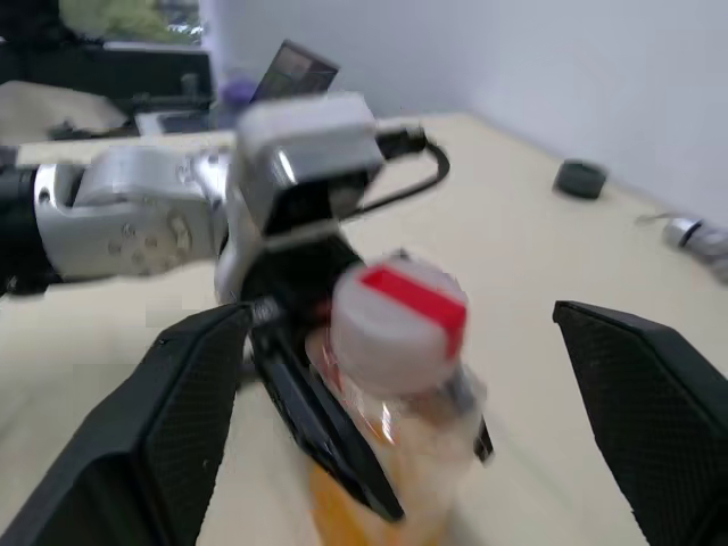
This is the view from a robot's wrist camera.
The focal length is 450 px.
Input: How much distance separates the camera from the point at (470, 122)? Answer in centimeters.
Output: 84.0 cm.
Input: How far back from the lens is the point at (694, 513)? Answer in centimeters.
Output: 6.1 cm.
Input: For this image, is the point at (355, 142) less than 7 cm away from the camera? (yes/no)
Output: No.
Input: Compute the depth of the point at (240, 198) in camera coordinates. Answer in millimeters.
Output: 178 mm.
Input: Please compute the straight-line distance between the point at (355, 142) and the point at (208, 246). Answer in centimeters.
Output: 13.0 cm.
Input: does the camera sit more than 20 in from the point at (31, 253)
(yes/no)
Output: No.
